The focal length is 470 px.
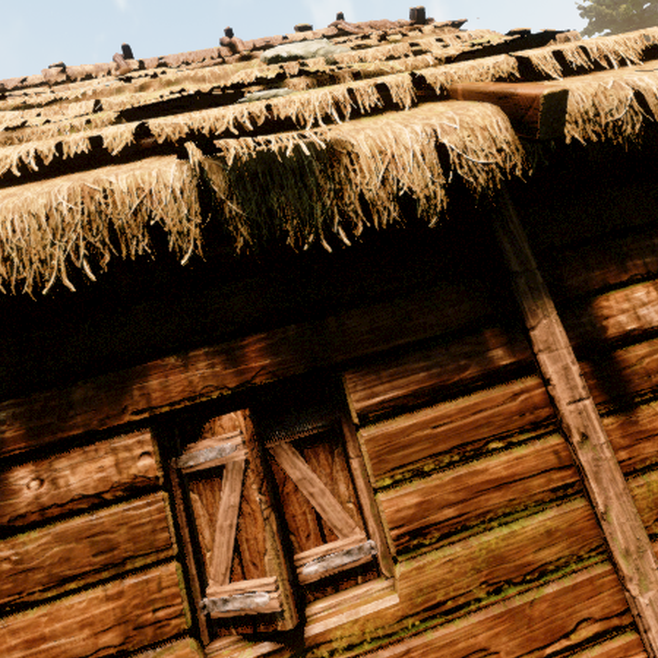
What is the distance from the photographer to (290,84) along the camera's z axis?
4.11 m

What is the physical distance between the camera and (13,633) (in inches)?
99.4

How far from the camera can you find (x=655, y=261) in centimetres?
327

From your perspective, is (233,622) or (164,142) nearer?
(233,622)

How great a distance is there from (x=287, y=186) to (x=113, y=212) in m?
0.99

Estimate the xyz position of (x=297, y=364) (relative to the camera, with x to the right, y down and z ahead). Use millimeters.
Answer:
(-191, 201, 2854)

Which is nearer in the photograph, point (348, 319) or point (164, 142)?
point (348, 319)

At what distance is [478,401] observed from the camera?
9.78 feet

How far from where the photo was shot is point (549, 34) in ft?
13.1

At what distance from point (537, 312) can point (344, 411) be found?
138 cm

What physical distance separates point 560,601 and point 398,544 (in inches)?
38.4

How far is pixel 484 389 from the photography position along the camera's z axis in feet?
9.90

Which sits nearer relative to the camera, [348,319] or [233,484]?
[233,484]

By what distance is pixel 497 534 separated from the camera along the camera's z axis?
288 centimetres

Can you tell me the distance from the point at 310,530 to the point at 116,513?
3.59 ft

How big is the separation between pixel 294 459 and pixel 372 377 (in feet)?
2.22

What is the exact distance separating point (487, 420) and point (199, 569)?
190cm

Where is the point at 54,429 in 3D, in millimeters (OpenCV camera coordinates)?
(-1523, 541, 2648)

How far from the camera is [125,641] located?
102 inches

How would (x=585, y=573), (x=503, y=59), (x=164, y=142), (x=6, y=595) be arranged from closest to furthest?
(x=6, y=595)
(x=585, y=573)
(x=164, y=142)
(x=503, y=59)

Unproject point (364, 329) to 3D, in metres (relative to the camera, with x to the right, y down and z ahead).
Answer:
(0.22, -0.01, 2.94)

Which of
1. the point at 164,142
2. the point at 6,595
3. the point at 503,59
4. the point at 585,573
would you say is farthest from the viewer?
the point at 503,59

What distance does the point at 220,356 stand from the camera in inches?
111
